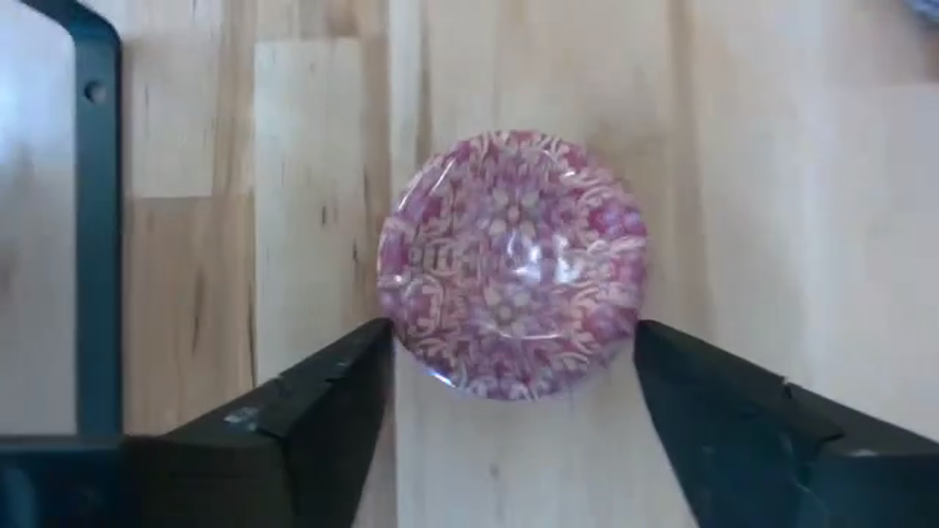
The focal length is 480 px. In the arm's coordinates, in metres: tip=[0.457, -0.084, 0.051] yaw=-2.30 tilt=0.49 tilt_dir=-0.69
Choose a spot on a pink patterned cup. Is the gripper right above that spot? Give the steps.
Pink patterned cup: pixel (514, 242)
Where the gripper would land: (516, 352)
Error right in the image ≈ -0.001 m
Error up in the image ≈ 0.023 m
Image right, in the arm's axes = (cos(yaw), sin(yaw)) = (cos(-2.30), sin(-2.30)) = (-0.666, -0.746)
Image up, in the arm's axes = (-sin(yaw), cos(yaw)) = (0.746, -0.666)
Move = error right × image right + error up × image up = -0.001 × (-0.666, -0.746) + 0.023 × (0.746, -0.666) = (0.018, -0.015) m
Goal = tip + move = (0.457, -0.084) + (0.018, -0.015) = (0.475, -0.099) m
Length of the move = √(0.018² + (-0.015)²) = 0.023 m
Lined up (within 0.02 m)? 0.023 ≥ 0.02, so no
